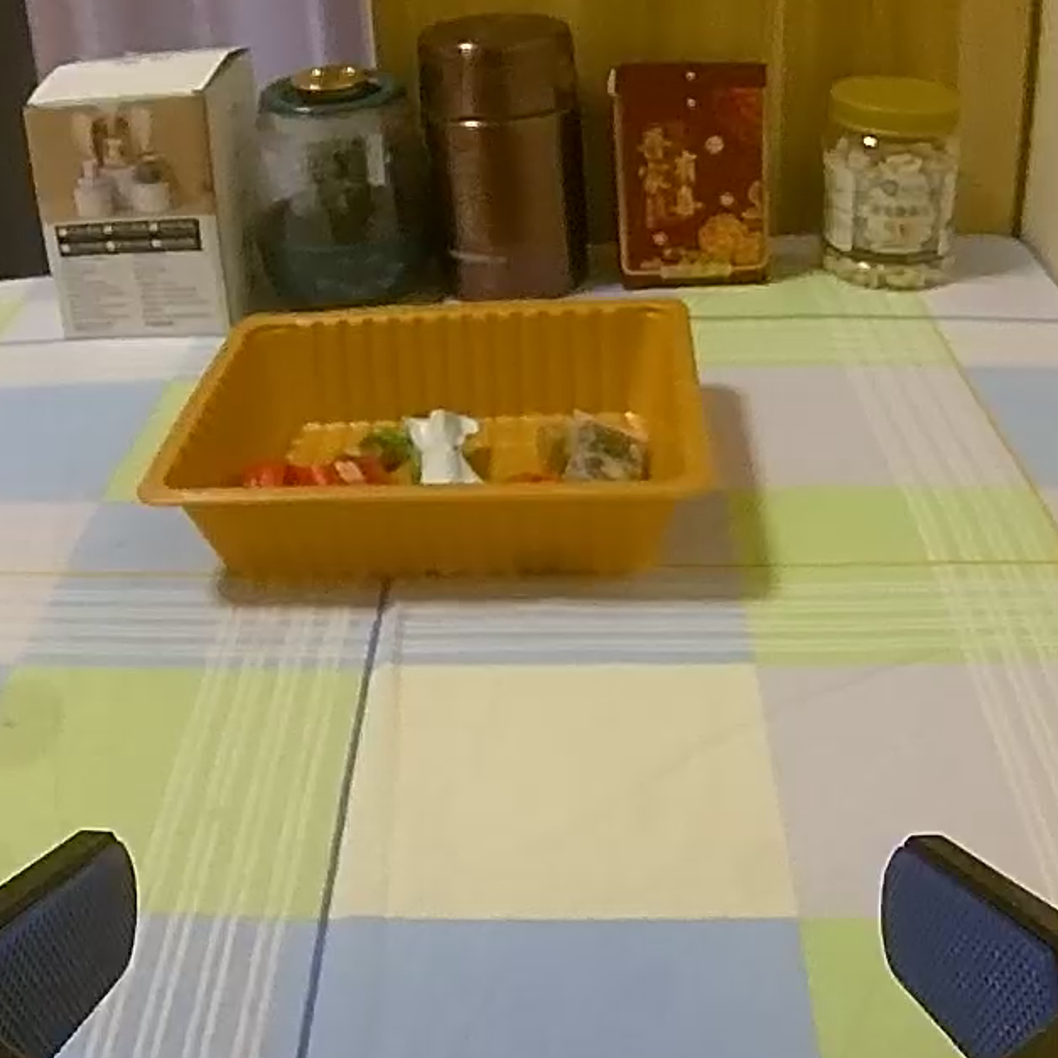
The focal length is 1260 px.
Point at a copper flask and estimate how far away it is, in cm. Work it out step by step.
Location: (498, 76)
Endpoints: (436, 162), (582, 149)
Size in pixels = √((582 - 436)² + (162 - 149)²) = 147 px
Real size ≈ 10.2 cm
Depth = focal length · real size / size in pixels = 1260 · 10.2 / 147 = 87.4 cm
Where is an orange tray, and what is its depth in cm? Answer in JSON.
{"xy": [490, 358], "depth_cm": 74.3}
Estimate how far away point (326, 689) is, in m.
0.563
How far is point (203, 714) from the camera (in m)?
0.552
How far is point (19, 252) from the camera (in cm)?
116.6
